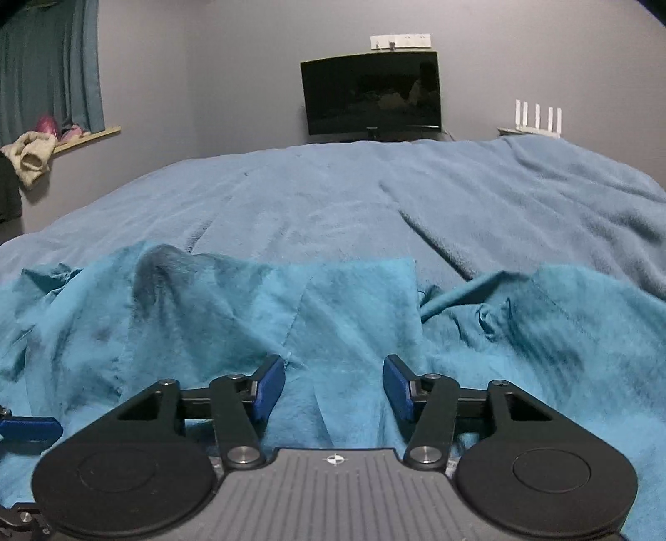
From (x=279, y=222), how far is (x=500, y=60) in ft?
5.530

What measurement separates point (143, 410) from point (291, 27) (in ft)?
7.258

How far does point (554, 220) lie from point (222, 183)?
0.540 m

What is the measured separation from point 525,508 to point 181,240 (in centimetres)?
36.3

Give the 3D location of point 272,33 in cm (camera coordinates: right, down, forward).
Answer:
(-38.0, -168.2, 151.9)

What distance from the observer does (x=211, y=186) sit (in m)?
0.540

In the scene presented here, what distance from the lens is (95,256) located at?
32.5 cm

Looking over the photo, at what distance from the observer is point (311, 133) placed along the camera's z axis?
1.648 metres

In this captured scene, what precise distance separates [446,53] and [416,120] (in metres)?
0.459

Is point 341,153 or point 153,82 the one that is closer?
point 341,153

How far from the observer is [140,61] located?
4.877 feet

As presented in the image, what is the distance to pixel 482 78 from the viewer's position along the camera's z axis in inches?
48.61

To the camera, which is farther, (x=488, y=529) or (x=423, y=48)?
(x=423, y=48)

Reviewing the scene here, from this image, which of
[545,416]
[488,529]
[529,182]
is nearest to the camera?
[488,529]

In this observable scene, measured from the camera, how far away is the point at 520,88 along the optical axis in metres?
1.167

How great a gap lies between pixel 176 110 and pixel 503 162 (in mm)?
2355

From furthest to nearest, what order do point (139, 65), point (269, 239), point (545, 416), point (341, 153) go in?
point (139, 65) > point (341, 153) > point (269, 239) > point (545, 416)

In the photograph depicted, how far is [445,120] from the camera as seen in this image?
1433 millimetres

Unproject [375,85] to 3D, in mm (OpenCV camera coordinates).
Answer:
(233, -1065, 1374)

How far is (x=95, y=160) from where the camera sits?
4.699 ft

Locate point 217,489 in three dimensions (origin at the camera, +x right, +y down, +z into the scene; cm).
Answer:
(-2.1, 3.8, 4.7)

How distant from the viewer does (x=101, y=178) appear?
4.943ft

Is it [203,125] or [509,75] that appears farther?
[203,125]
